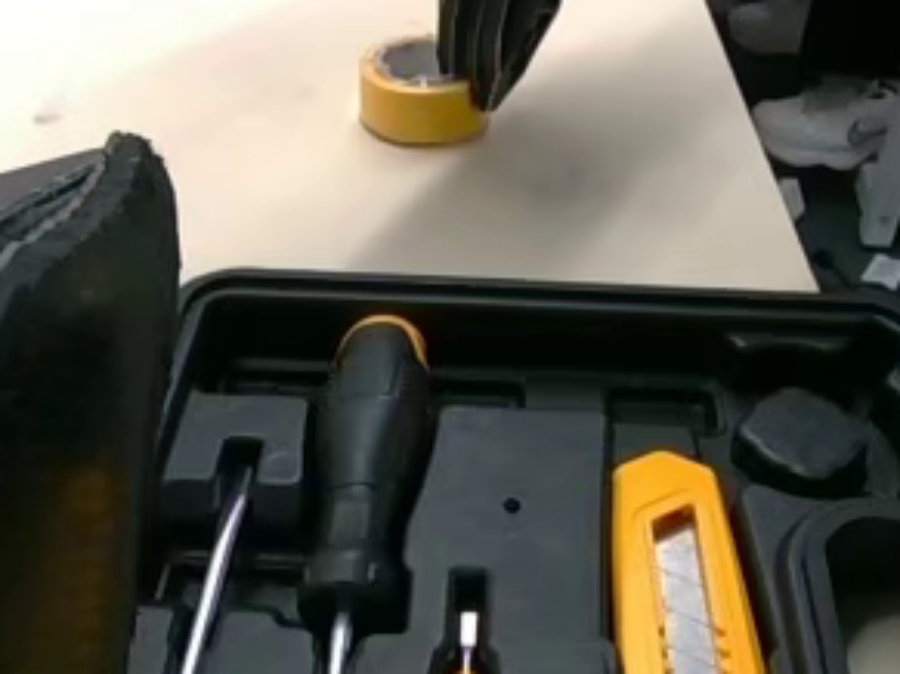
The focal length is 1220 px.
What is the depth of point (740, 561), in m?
0.259
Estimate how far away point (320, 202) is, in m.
0.385
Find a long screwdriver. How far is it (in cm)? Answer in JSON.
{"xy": [372, 422], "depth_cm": 26.9}
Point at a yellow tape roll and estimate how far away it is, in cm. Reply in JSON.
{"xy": [412, 106], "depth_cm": 40.2}
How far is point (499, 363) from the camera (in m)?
0.303
